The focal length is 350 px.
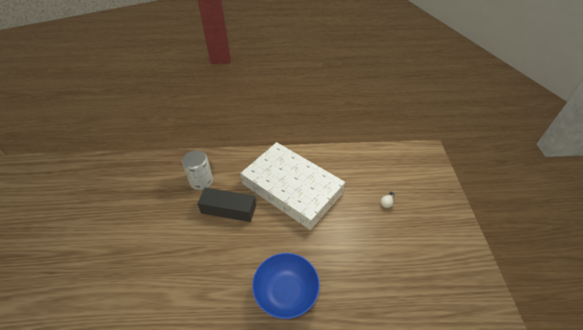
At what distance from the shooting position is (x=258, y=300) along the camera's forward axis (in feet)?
2.728

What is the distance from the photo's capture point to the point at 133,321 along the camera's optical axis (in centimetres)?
83.7

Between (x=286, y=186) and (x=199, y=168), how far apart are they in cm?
25.9

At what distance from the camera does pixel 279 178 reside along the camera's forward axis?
105.7 centimetres

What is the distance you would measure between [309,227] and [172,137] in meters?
1.655

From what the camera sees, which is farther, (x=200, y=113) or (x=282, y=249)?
(x=200, y=113)

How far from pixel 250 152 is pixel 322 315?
1.922 feet

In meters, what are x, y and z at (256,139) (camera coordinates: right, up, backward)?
(-0.232, 0.168, -2.338)

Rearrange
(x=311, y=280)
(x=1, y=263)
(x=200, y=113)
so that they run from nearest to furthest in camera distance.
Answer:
1. (x=311, y=280)
2. (x=1, y=263)
3. (x=200, y=113)

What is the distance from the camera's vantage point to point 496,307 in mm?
853

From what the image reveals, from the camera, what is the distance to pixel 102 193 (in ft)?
3.579

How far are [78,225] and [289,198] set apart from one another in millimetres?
618

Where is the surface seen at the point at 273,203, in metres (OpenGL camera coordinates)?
(-0.055, -0.117, -1.053)

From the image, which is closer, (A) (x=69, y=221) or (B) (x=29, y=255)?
(B) (x=29, y=255)

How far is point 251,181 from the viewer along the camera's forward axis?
41.71 inches

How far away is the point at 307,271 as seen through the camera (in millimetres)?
891

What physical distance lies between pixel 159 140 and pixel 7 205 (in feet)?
4.297

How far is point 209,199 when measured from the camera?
3.303 feet

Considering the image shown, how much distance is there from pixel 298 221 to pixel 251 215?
0.138 m

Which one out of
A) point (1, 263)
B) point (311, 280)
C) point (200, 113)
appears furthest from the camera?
point (200, 113)

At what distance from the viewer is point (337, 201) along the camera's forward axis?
1066 mm

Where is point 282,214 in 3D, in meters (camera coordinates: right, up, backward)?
(-0.027, -0.147, -1.035)

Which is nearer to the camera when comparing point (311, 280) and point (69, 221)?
point (311, 280)
